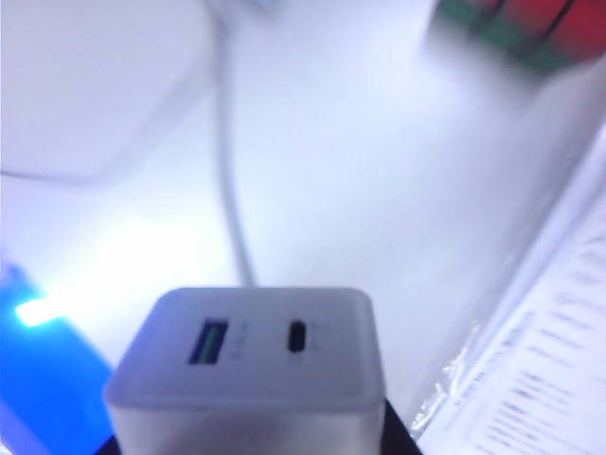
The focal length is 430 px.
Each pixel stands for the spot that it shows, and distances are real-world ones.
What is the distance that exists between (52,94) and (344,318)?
0.752 feet

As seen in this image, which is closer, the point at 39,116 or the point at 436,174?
the point at 436,174

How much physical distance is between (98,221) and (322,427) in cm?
22.4

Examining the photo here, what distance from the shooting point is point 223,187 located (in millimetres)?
231

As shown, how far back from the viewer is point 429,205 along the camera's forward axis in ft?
0.700

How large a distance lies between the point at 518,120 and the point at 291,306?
16.2cm

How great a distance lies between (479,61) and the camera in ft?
0.633

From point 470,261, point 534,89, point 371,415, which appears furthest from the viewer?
point 470,261

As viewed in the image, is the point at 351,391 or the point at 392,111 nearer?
the point at 351,391

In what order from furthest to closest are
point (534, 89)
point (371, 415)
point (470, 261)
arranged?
1. point (470, 261)
2. point (534, 89)
3. point (371, 415)

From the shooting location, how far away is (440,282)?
222 mm

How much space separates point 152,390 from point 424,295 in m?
0.178

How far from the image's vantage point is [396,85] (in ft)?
0.662

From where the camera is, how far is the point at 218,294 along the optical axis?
0.088 meters

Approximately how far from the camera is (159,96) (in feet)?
0.735

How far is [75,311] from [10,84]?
13.5cm

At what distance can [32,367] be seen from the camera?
282 mm

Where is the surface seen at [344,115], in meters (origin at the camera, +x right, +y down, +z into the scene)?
(0.017, -0.054, 0.210)

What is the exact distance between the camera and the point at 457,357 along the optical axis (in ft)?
0.749

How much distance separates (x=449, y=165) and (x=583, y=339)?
10.7 cm

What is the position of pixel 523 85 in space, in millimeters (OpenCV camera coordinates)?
(95, -62, 192)

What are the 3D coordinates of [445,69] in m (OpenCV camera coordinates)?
(0.062, -0.071, 0.196)

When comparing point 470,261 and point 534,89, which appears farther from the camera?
point 470,261
